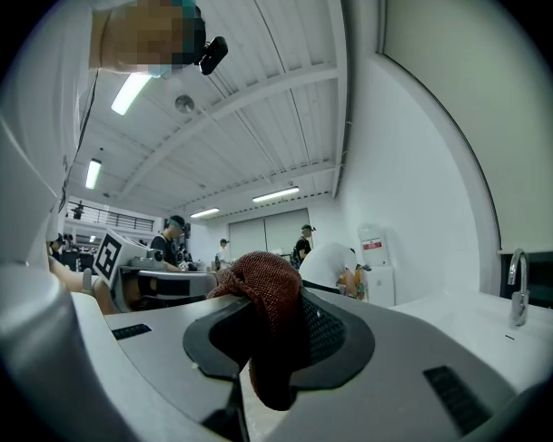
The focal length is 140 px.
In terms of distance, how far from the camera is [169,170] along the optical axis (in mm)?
2404

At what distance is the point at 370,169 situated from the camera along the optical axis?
147.6cm

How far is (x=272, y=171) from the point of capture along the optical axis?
313.8 cm

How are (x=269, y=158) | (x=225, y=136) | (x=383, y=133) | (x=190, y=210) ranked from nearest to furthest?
(x=383, y=133) < (x=225, y=136) < (x=269, y=158) < (x=190, y=210)

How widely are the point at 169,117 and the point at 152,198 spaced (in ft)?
10.255

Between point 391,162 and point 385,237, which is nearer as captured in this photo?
point 391,162

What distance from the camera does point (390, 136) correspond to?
2.779ft

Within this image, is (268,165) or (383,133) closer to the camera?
(383,133)

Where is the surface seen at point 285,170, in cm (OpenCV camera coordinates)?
(21.2, -119.5, 311.5)

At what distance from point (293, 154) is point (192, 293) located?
2854mm

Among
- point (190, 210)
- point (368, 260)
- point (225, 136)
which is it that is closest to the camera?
point (368, 260)

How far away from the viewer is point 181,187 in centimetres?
314.2

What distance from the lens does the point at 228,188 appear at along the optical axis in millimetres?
3627

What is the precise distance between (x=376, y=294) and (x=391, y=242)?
563 mm

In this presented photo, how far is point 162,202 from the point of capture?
374.1cm

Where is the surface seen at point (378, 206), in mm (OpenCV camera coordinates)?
(1231, -178, 1440)

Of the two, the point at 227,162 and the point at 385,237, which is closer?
the point at 385,237

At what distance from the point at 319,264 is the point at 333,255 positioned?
6.57 inches

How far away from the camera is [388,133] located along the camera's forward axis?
86.0 cm

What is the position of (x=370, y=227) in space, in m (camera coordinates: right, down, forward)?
(1.044, 0.069, 1.346)

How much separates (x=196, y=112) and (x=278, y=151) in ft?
4.991

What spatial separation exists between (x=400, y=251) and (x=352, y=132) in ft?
5.803

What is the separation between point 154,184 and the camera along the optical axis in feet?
8.930
